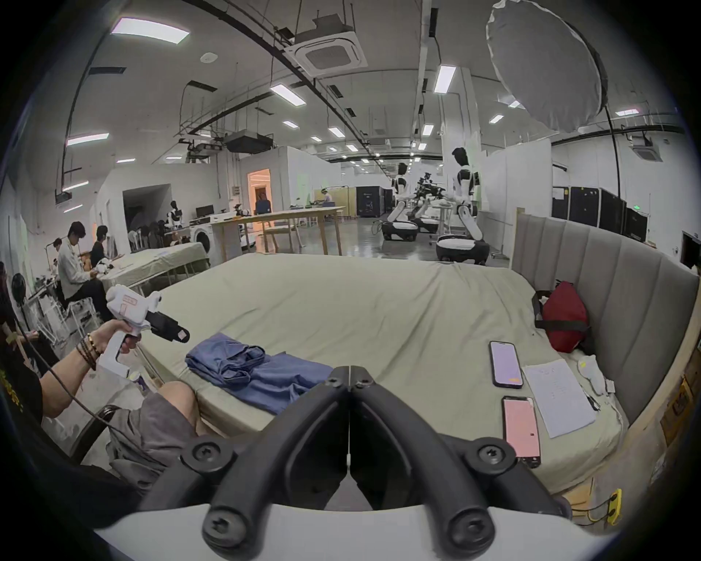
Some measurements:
**Question:** Given the surface at (310, 108) and the surface at (486, 327), return the one farther from the camera.
**Answer:** The surface at (310, 108)

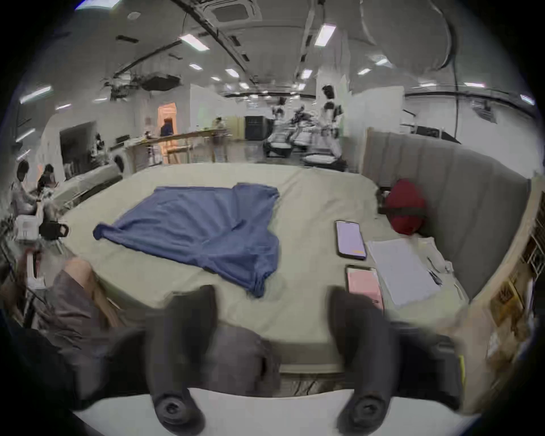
**Question:** Given the surface at (336, 134) and the surface at (286, 332), return the one farther from the camera.
**Answer:** The surface at (336, 134)

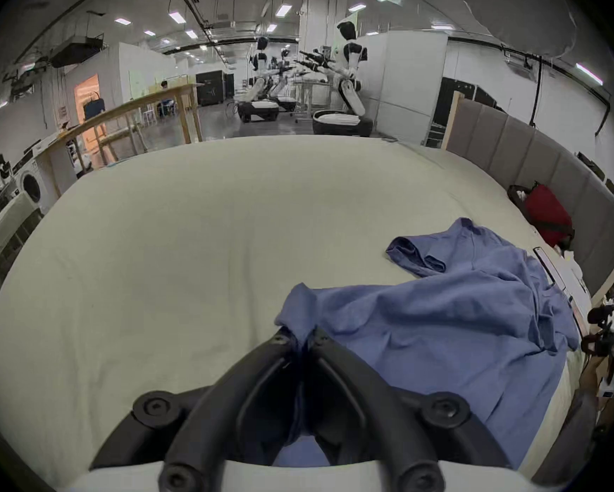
**Question:** Given the surface at (188, 243) and the surface at (317, 210), return the one farther from the camera.
**Answer:** The surface at (317, 210)

